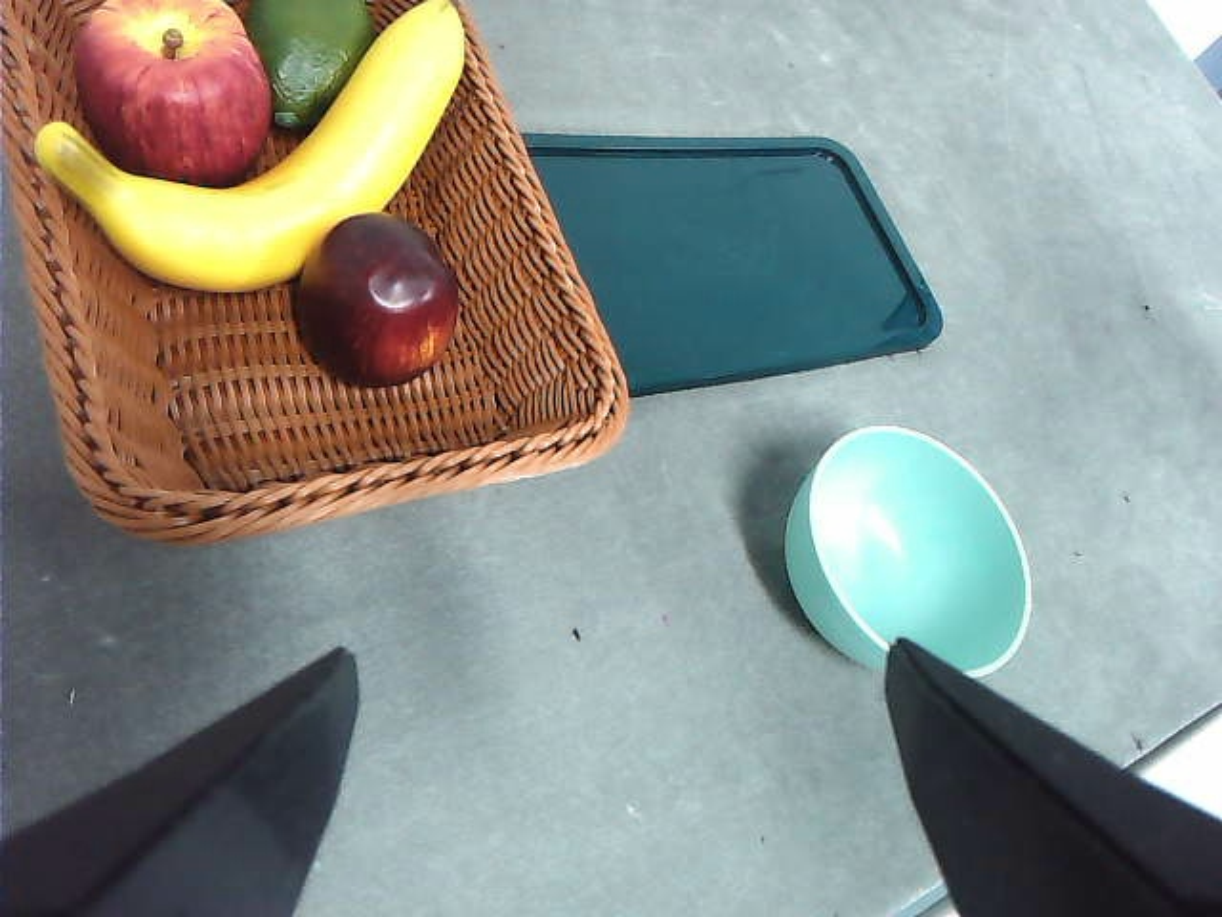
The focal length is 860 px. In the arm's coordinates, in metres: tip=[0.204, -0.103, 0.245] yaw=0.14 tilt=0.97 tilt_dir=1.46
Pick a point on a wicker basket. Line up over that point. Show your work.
Wicker basket: pixel (558, 325)
Where the gripper would land: (403, 877)
Offset right in the image: about 0.028 m
Offset up in the image: about 0.206 m
Image right, in the arm's axes = (cos(yaw), sin(yaw)) = (cos(0.14), sin(0.14)) = (0.990, 0.140)
Image up, in the arm's axes = (-sin(yaw), cos(yaw)) = (-0.140, 0.990)
Move = offset right * image right + offset up * image up = 0.028 * (0.990, 0.140) + 0.206 * (-0.140, 0.990) = (-0.001, 0.208) m
Target = tip + move = (0.204, -0.103) + (-0.001, 0.208) = (0.203, 0.105) m
Length of the move = sqrt((-0.001)^2 + 0.208^2) = 0.208 m
Lined up before the move (within 0.02 m)? 0.208 >= 0.02, so no
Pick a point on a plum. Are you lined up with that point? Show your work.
Plum: pixel (377, 295)
Where the gripper would land: (403, 877)
Offset right in the image: about -0.046 m
Offset up in the image: about 0.186 m
Image right, in the arm's axes = (cos(yaw), sin(yaw)) = (cos(0.14), sin(0.14)) = (0.990, 0.140)
Image up, in the arm's axes = (-sin(yaw), cos(yaw)) = (-0.140, 0.990)
Move = offset right * image right + offset up * image up = -0.046 * (0.990, 0.140) + 0.186 * (-0.140, 0.990) = (-0.072, 0.178) m
Target = tip + move = (0.204, -0.103) + (-0.072, 0.178) = (0.132, 0.075) m
Length of the move = sqrt((-0.072)^2 + 0.178^2) = 0.192 m
Lined up (within 0.02 m)? 0.192 >= 0.02, so no
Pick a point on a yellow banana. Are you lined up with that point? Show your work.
Yellow banana: pixel (289, 182)
Where the gripper would land: (403, 877)
Offset right in the image: about -0.088 m
Offset up in the image: about 0.242 m
Image right, in the arm's axes = (cos(yaw), sin(yaw)) = (cos(0.14), sin(0.14)) = (0.990, 0.140)
Image up, in the arm's axes = (-sin(yaw), cos(yaw)) = (-0.140, 0.990)
Move = offset right * image right + offset up * image up = -0.088 * (0.990, 0.140) + 0.242 * (-0.140, 0.990) = (-0.121, 0.227) m
Target = tip + move = (0.204, -0.103) + (-0.121, 0.227) = (0.083, 0.124) m
Length of the move = sqrt((-0.121)^2 + 0.227^2) = 0.257 m
Lined up (within 0.02 m)? 0.257 >= 0.02, so no
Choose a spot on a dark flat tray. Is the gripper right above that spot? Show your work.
Dark flat tray: pixel (736, 251)
Where the gripper would land: (403, 877)
Offset right in the image: about 0.144 m
Offset up in the image: about 0.337 m
Image right, in the arm's axes = (cos(yaw), sin(yaw)) = (cos(0.14), sin(0.14)) = (0.990, 0.140)
Image up, in the arm's axes = (-sin(yaw), cos(yaw)) = (-0.140, 0.990)
Move = offset right * image right + offset up * image up = 0.144 * (0.990, 0.140) + 0.337 * (-0.140, 0.990) = (0.095, 0.354) m
Target = tip + move = (0.204, -0.103) + (0.095, 0.354) = (0.299, 0.251) m
Length of the move = sqrt(0.095^2 + 0.354^2) = 0.367 m
Lined up (within 0.02 m)? 0.367 >= 0.02, so no
